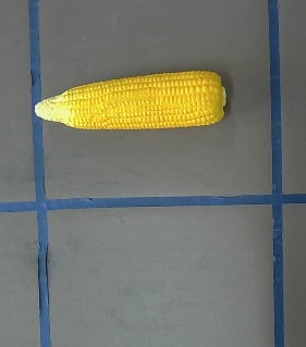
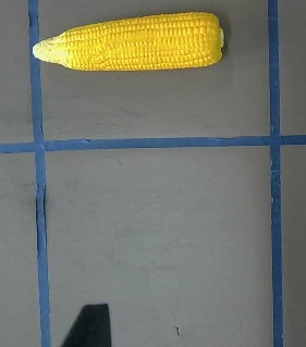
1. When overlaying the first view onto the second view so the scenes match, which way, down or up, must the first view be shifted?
Up
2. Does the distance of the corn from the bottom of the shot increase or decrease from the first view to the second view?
Increase
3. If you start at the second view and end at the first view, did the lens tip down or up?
Up
